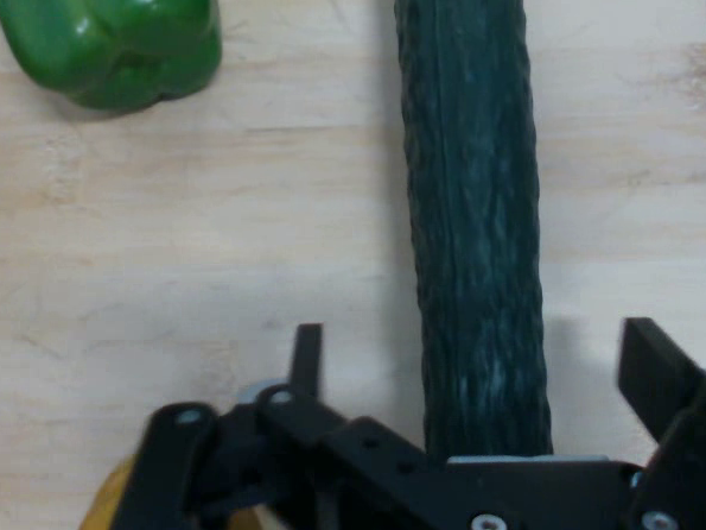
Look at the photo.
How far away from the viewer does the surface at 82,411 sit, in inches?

8.5 in

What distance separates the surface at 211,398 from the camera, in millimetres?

214 mm

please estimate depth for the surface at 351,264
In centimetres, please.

21.9 cm

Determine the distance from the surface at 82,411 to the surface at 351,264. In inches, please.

3.6 in

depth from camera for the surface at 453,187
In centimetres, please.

18.8 cm

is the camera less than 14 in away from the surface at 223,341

yes

